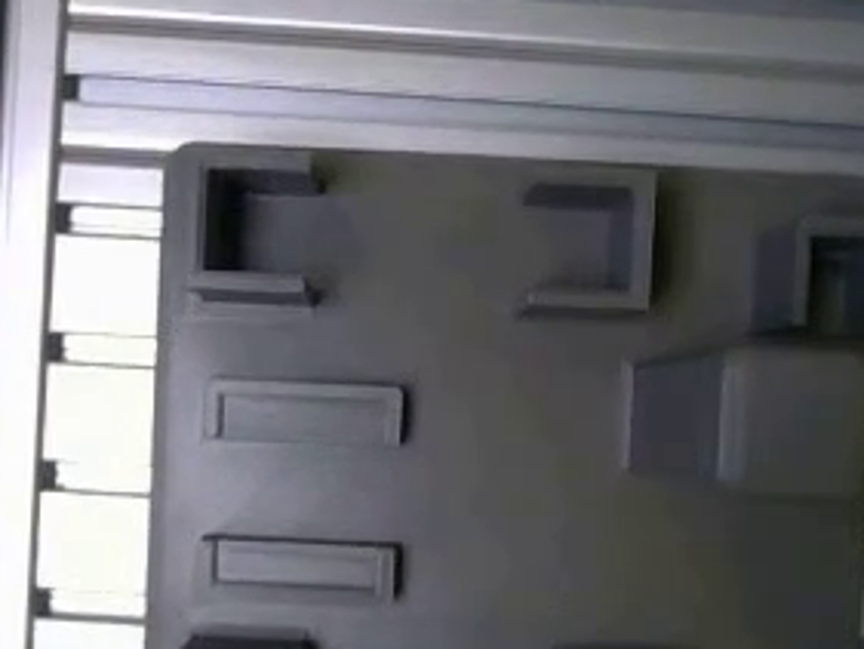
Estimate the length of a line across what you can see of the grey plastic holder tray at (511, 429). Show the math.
True size ≈ 21.5 cm
Edges: (154, 482), (863, 520)
Size in pixels = √((863 − 154)² + (520 − 482)²) = 710 px
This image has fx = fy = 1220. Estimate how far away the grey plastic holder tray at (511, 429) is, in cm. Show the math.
Depth = focal length × true size / size in pixels = 1220 × 21.5 / 710 = 36.9 cm
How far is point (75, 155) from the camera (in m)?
0.371
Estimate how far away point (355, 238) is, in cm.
36.3
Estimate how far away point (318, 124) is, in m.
0.369
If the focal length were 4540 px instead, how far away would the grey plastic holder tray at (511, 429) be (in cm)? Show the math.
Depth = focal length × true size / size in pixels = 4540 × 21.5 / 710 = 137.5 cm
